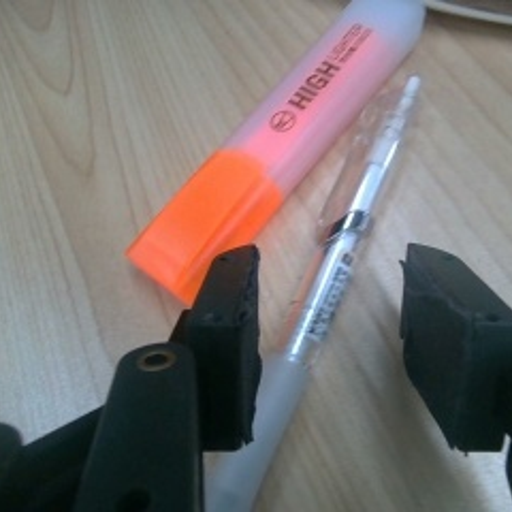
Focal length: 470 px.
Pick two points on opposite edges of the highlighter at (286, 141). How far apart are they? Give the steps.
Real span ≈ 2.3 cm
Edges: (254, 112), (313, 165)
Span in the image = √((313 − 254)² + (165 − 112)²) = 79 px
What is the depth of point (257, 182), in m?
0.126
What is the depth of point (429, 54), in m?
0.155
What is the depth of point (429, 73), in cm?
15.1
